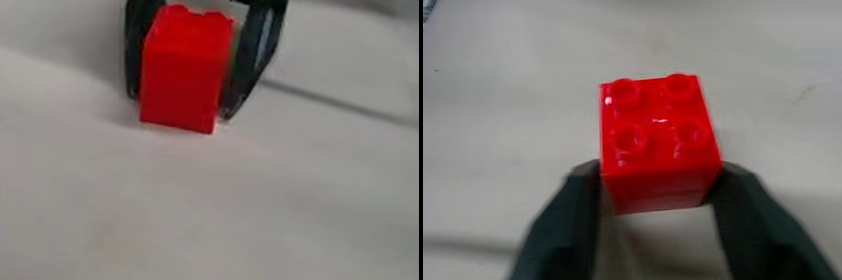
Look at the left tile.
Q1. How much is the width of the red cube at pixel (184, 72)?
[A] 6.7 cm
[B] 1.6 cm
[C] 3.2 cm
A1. [C]

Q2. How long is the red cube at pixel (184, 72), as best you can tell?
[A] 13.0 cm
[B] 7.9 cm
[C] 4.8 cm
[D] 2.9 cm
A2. [C]

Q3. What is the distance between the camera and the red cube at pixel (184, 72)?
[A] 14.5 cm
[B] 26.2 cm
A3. [B]

